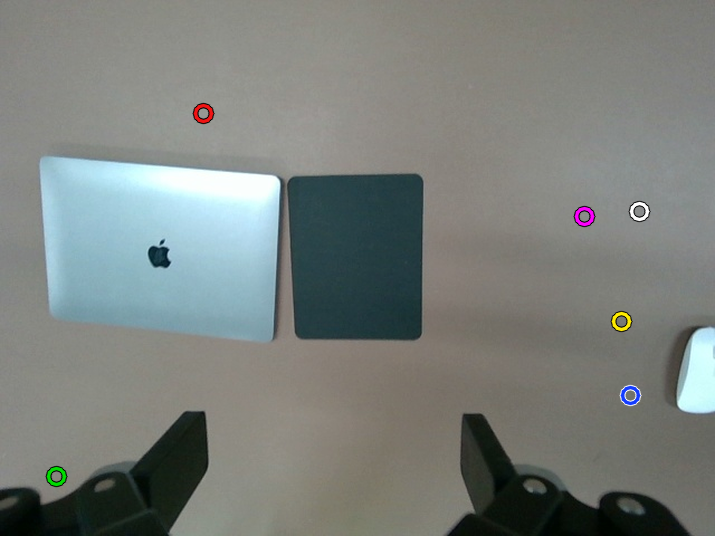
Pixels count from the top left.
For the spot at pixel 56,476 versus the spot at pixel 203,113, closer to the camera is the spot at pixel 203,113.
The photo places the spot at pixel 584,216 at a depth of 51 cm.
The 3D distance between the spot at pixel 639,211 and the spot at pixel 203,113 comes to 53 cm.
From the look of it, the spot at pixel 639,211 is 51 cm from the camera.
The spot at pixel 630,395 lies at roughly 56 cm from the camera.
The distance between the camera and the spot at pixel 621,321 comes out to 54 cm.
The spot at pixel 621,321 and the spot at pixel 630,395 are 10 cm apart.
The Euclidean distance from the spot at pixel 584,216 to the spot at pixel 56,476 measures 81 cm.
